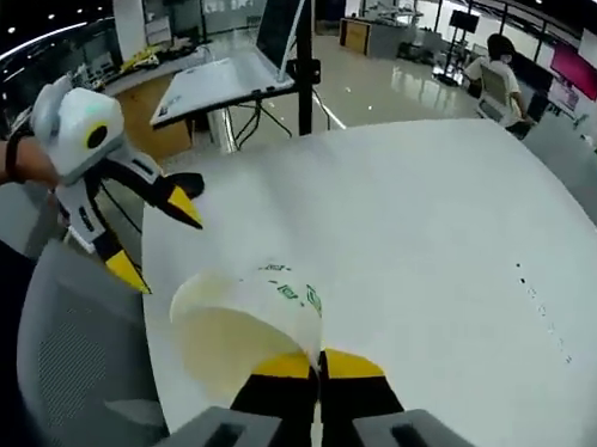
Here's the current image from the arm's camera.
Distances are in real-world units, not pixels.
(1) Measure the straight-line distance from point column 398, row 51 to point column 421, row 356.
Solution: About 5026 mm
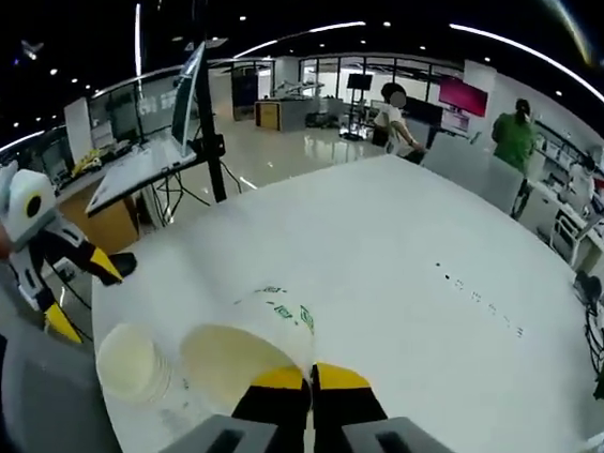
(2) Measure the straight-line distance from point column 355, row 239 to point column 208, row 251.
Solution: About 292 mm
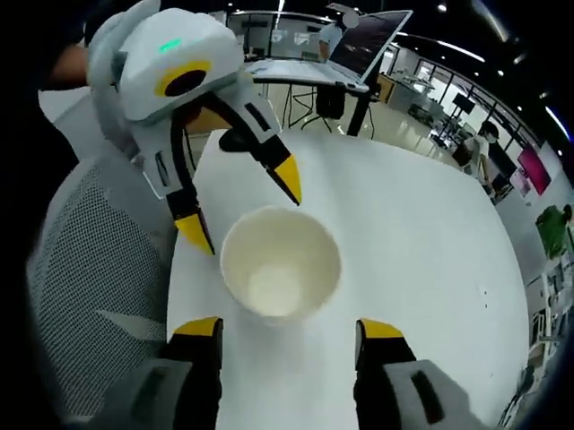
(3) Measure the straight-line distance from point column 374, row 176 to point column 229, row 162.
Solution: About 297 mm
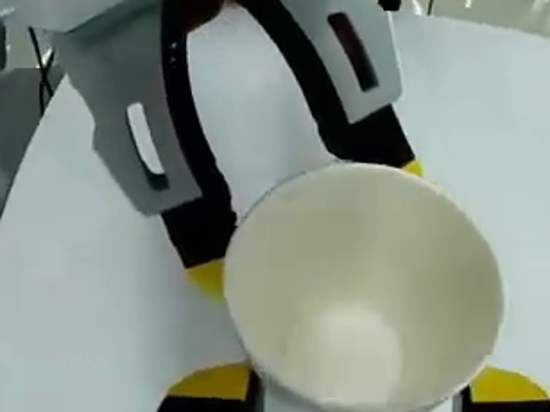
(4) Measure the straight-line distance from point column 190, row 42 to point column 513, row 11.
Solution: About 2806 mm
